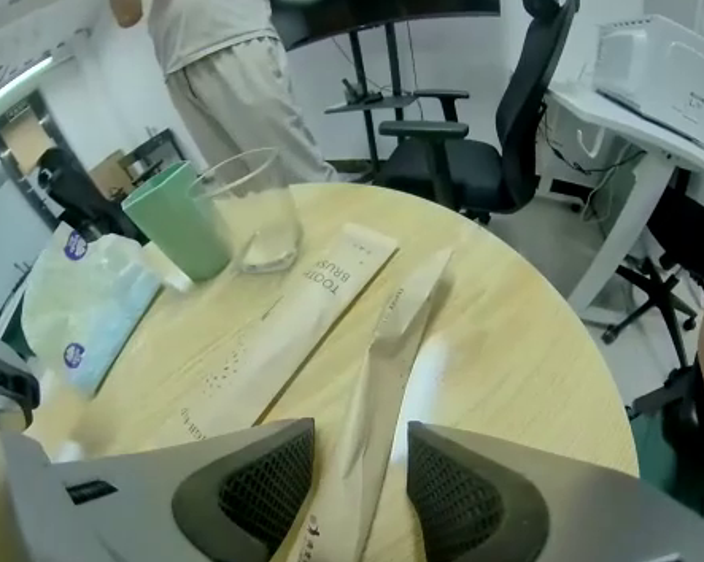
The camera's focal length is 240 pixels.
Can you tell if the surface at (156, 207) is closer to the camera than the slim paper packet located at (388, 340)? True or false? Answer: False.
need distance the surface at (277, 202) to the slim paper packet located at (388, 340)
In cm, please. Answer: ~14.6 centimetres.
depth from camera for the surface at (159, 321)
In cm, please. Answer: ~21.2 centimetres.
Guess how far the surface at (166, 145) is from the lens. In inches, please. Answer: ~116.2 inches.
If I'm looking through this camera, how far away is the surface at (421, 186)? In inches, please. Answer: ~34.6 inches.
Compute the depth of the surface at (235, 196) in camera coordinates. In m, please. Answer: ~0.174 metres.
